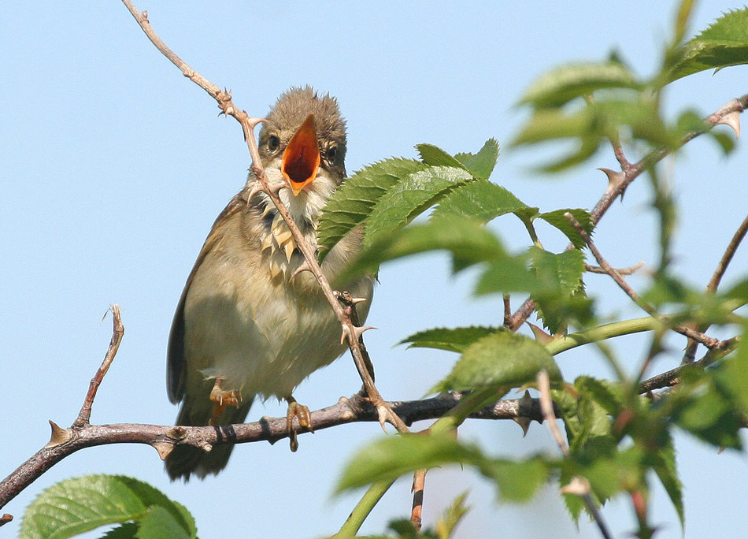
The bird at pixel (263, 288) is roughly 5.4 cm across.
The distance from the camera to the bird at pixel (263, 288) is 39.1 cm.
